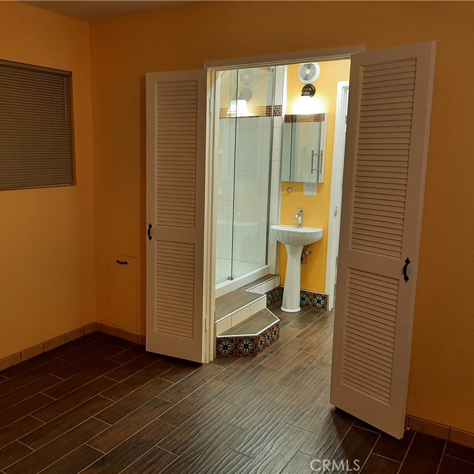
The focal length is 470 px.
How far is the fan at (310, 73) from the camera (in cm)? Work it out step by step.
Endpoints: (297, 73), (320, 73)
Real span ≈ 20.6 cm
Apparent span = 320 − 297 = 23 px
Distance = focal length × real span / apparent span = 470 × 20.6 / 23 = 421.0 cm
